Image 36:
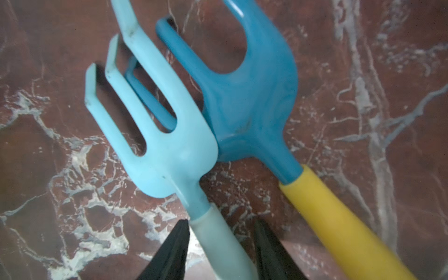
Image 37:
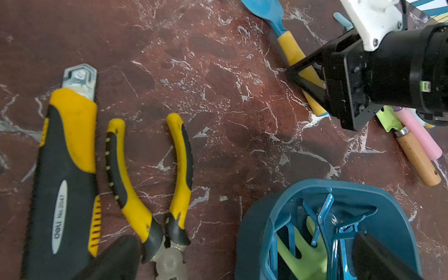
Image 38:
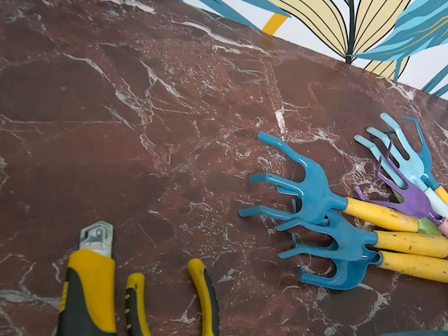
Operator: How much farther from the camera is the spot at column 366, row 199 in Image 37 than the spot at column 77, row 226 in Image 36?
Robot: 3.0 in
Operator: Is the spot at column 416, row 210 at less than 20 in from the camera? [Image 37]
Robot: yes
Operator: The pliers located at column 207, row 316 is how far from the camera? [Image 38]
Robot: about 8.7 in
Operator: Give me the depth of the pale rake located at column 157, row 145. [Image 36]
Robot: about 3.3 in
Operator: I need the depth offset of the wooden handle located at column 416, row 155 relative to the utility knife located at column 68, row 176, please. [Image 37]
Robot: about 6.2 in
